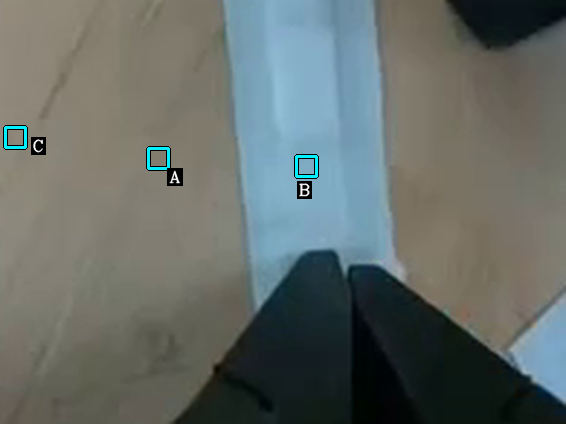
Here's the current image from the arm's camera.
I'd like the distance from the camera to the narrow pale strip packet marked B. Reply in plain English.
11.8 cm or so.
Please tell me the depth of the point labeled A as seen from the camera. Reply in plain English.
Estimated at 10.7 cm.
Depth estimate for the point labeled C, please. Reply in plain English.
That's 9.8 cm.
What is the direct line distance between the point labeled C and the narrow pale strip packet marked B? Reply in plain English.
It comes to 3.7 cm.
